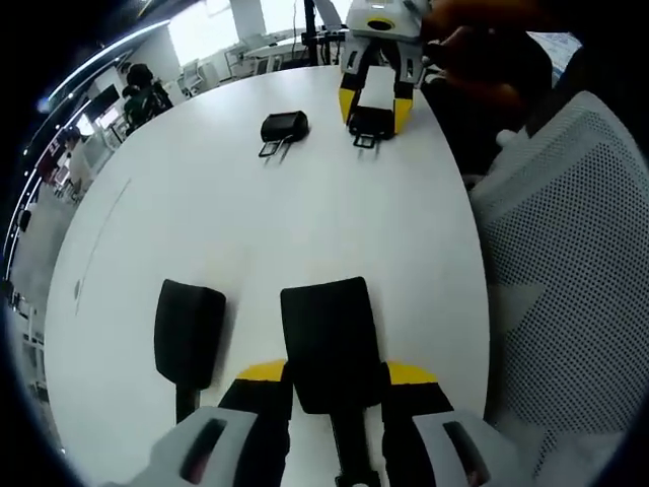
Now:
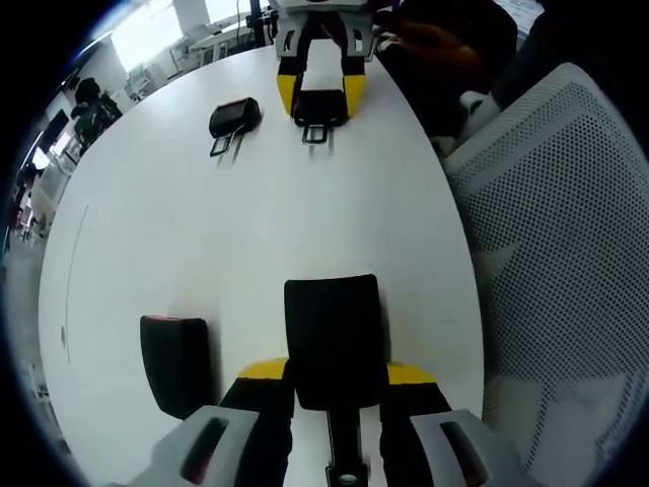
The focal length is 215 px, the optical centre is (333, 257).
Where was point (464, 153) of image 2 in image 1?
[490, 183]
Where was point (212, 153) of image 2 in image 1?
[260, 154]
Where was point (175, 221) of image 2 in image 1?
[216, 208]
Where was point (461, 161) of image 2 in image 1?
[487, 190]
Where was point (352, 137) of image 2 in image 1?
[389, 159]
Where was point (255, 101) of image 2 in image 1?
[304, 116]
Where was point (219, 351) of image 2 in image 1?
[231, 330]
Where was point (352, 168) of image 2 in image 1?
[385, 187]
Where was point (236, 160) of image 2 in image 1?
[282, 164]
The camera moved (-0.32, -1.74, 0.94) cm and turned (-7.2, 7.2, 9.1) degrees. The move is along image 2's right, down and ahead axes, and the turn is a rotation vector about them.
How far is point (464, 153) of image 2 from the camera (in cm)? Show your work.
Same point in image 1: (490, 183)
Lens distortion: too large to triangulate
Depth by eye ~ 15.6 cm
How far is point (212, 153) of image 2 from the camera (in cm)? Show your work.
Same point in image 1: (260, 154)
Lens distortion: too large to triangulate
Depth by eye ~ 16.7 cm
